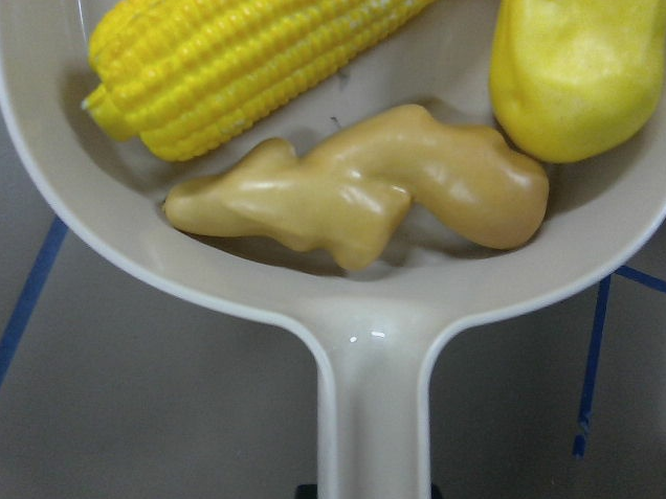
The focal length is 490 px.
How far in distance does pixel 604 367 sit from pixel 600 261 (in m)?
0.274

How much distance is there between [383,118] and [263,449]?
21.9 centimetres

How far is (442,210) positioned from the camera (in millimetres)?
176

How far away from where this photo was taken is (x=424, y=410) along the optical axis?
0.433 ft

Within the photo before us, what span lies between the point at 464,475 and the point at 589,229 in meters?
0.231

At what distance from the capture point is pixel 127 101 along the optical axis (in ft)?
0.500

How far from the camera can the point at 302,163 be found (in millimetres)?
172

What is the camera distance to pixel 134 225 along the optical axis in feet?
0.508

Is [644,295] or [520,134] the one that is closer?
[520,134]

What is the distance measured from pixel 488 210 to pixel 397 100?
0.198 ft

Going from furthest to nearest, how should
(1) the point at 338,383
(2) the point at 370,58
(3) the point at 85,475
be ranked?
(3) the point at 85,475
(2) the point at 370,58
(1) the point at 338,383

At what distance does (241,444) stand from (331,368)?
19.1 cm

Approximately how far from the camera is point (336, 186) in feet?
0.557

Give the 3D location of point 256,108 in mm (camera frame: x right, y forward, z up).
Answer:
(-26, 167, 48)

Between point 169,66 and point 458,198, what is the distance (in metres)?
0.104

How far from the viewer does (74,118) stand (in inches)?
6.33

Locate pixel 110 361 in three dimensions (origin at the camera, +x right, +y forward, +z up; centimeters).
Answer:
(-13.1, 28.6, -6.6)

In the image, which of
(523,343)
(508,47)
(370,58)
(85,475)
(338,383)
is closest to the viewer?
(338,383)

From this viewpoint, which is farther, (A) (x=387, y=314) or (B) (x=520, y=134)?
(B) (x=520, y=134)

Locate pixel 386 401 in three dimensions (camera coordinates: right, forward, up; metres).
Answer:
(0.015, 0.133, -0.042)

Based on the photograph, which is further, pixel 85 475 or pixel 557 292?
pixel 85 475

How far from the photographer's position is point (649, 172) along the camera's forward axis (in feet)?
0.527

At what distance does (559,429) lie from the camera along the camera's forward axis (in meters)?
0.354
